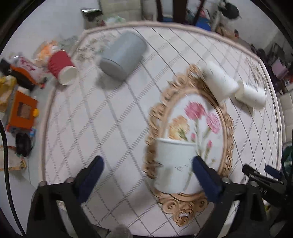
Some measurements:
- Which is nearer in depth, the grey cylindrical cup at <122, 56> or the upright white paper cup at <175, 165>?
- The upright white paper cup, by the look of it.
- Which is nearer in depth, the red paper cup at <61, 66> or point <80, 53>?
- The red paper cup at <61, 66>, by the look of it.
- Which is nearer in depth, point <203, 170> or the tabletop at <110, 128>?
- Point <203, 170>, by the look of it.
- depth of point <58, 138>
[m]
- I'd say 0.234 meters.
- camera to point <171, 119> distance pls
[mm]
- The depth is 232 millimeters.
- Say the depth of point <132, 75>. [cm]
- The depth is 25.8 centimeters.
